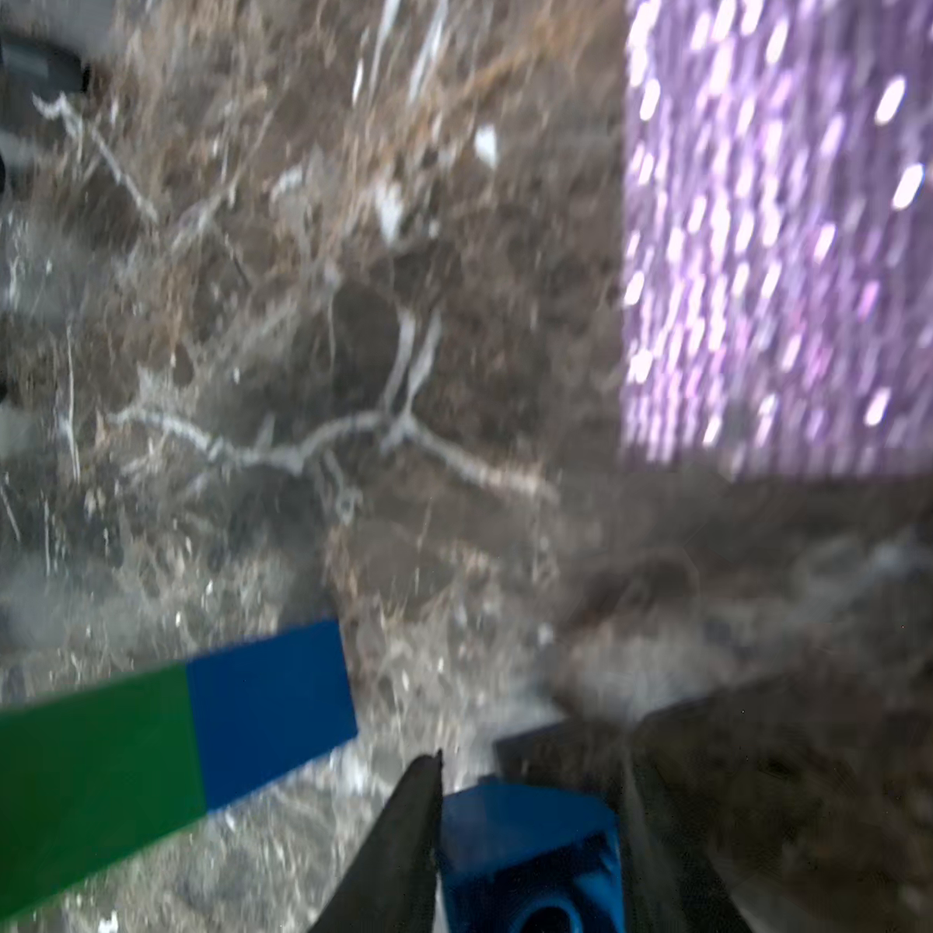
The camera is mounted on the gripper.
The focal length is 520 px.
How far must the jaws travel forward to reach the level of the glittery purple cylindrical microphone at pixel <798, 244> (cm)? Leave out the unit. 2.2
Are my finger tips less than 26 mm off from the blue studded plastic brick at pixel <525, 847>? Yes
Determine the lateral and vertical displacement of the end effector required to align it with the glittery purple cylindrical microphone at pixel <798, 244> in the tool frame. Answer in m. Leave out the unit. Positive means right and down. (0.040, -0.082)
